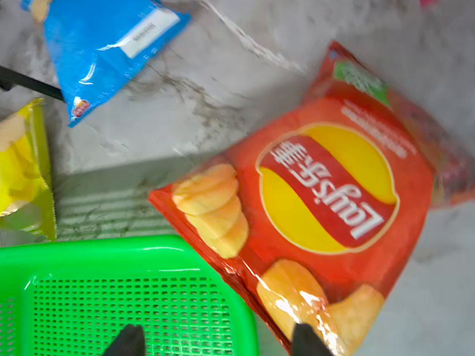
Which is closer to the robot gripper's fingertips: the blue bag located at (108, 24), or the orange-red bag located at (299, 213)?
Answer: The orange-red bag.
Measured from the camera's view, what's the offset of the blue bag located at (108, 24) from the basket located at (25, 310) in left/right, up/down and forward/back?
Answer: 0.145 m right, 0.310 m up, 0.091 m back.
